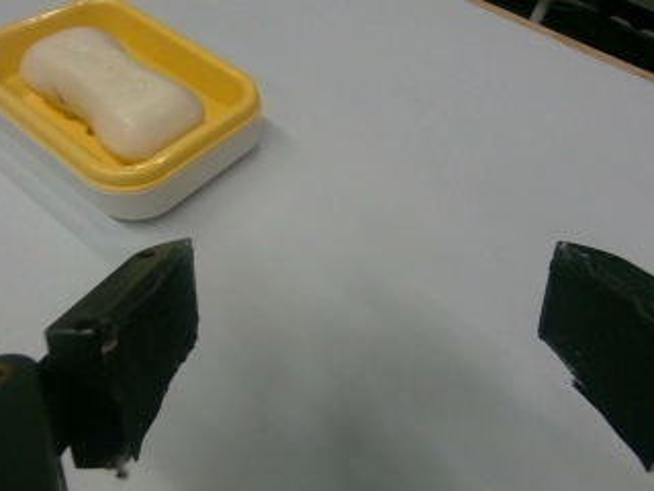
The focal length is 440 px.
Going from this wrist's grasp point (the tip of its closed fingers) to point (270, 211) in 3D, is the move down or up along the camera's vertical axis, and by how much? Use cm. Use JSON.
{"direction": "up", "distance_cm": 2.5}

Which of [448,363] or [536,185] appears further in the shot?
[536,185]

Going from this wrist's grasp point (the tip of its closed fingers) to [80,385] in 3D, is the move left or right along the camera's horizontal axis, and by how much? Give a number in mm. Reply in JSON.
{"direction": "left", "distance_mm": 42}

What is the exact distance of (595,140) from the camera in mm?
292

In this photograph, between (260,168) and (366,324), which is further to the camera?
(260,168)

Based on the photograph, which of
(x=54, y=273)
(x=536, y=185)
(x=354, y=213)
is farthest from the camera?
(x=536, y=185)

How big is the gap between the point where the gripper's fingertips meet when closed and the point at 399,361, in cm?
8.7

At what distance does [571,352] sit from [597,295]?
14 millimetres

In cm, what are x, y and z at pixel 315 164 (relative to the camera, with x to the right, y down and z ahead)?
(-0.6, -4.5, 24.5)

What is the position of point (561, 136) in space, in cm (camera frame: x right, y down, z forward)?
(15.3, -7.1, 29.0)

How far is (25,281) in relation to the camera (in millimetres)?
184

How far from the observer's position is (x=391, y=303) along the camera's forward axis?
0.201m

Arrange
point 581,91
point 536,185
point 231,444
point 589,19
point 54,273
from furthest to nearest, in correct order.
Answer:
point 589,19
point 581,91
point 536,185
point 54,273
point 231,444

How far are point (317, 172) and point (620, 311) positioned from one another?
0.184 meters

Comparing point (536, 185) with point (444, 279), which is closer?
point (444, 279)

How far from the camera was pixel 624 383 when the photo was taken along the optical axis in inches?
2.88

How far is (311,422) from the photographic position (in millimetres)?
167

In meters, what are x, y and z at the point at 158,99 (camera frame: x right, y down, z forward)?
(-0.075, -0.065, 0.197)

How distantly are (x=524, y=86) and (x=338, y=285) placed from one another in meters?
0.220

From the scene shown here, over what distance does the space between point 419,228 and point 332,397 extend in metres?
0.099

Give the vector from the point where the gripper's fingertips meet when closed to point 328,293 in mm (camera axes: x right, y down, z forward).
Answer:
(-8, 13, 88)

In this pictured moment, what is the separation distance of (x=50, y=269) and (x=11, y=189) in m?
0.053

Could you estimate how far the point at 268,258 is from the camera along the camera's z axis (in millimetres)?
206

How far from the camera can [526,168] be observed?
267 millimetres

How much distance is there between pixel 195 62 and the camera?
0.233 m

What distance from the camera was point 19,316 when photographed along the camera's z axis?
0.175m

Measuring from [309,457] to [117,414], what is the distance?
0.371ft
